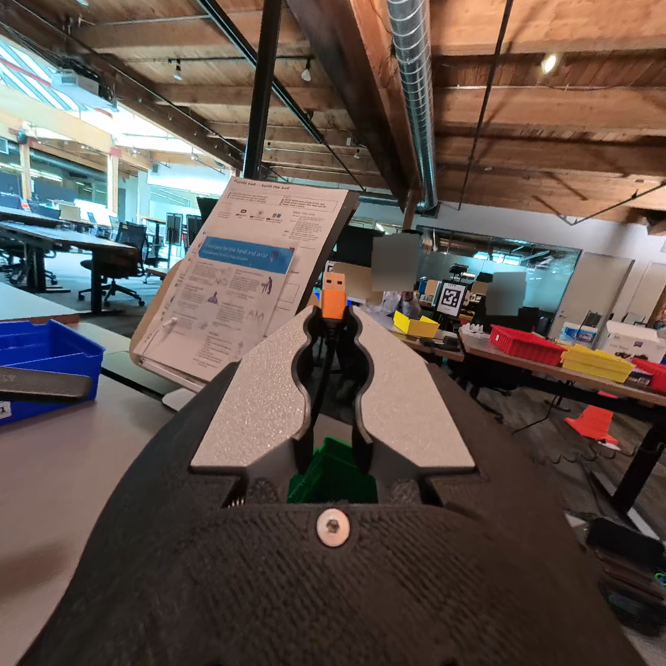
Q: distance between pixel (254,471) and pixel (579,403) (centimetres)? -> It's about 455 cm.
Let me know the depth of pixel (579,403). (Unit: centimetres) -> Looks like 338 cm.
What depth would a depth sensor at the camera report for pixel (642,334) (centimetres)? -> The depth is 169 cm.
whats closer to the camera pixel (441,74) or pixel (598,441) -> The nearer one is pixel (598,441).
Pixel (254,471) or pixel (49,33), farther from camera? -> Looks like pixel (49,33).
